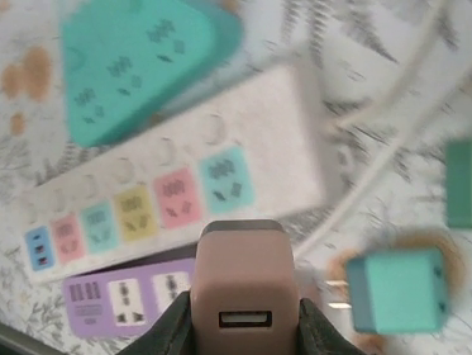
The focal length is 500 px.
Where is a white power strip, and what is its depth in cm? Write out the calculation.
Location: (171, 187)
Edges: (158, 125), (191, 242)
Apparent size = sqrt((191 - 158)^2 + (242 - 125)^2) = 122 px
Real size ≈ 7.7 cm
Depth = focal length * real size / apparent size = 500 * 7.7 / 122 = 31.6 cm
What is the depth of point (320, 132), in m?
0.265
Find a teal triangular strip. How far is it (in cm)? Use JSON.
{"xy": [133, 46], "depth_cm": 31.3}
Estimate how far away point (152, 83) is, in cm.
31.4
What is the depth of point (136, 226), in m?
0.343
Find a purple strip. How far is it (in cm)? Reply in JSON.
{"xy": [120, 301], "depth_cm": 36.4}
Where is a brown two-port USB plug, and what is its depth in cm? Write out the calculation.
Location: (243, 339)
Edges: (192, 320), (297, 316)
Apparent size = sqrt((297 - 192)^2 + (320 - 316)^2) = 105 px
Real size ≈ 2.5 cm
Depth = focal length * real size / apparent size = 500 * 2.5 / 105 = 11.9 cm
